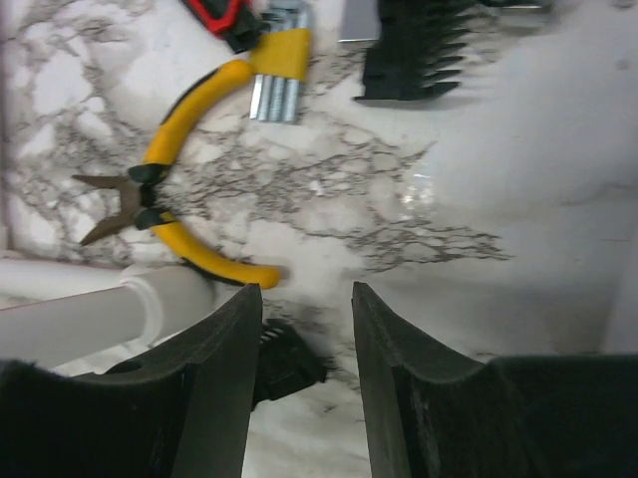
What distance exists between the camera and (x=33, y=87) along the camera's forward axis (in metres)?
0.270

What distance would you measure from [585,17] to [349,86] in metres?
0.095

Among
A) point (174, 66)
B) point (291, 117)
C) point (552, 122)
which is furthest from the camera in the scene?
point (174, 66)

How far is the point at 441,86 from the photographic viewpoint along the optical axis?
0.165 metres

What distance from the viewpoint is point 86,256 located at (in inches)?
10.29

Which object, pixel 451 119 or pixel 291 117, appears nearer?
pixel 451 119

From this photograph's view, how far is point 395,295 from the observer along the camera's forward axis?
0.597ft

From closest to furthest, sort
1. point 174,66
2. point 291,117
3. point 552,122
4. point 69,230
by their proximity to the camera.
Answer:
point 552,122 < point 291,117 < point 174,66 < point 69,230

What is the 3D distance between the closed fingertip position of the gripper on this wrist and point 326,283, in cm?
4.7

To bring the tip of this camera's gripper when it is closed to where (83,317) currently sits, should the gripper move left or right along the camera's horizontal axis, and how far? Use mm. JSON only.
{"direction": "left", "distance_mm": 85}

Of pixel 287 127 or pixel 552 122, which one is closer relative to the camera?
pixel 552 122

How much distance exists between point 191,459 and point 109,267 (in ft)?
0.718

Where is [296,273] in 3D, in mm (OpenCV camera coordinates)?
(-13, 16, 201)

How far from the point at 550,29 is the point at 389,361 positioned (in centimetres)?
15.1

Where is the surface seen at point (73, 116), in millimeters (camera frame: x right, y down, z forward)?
(-165, -83, 257)

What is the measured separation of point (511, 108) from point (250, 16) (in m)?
0.128

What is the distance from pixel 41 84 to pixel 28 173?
0.209 ft

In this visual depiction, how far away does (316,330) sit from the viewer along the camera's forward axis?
0.652 ft

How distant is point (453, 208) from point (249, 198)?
103mm

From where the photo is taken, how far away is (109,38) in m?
0.240

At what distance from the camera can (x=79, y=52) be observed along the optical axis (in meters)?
0.251

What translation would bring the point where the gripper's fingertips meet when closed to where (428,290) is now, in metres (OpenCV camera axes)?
(0.054, 0.002, 0.027)

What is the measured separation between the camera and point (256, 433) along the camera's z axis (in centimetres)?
21.8

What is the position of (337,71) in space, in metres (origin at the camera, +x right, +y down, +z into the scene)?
(0.007, -0.081, 0.185)

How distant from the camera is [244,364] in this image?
109 mm

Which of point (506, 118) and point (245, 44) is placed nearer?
point (506, 118)

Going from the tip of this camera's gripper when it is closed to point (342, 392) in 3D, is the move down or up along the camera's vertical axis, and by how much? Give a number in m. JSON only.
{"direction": "down", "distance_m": 0.057}
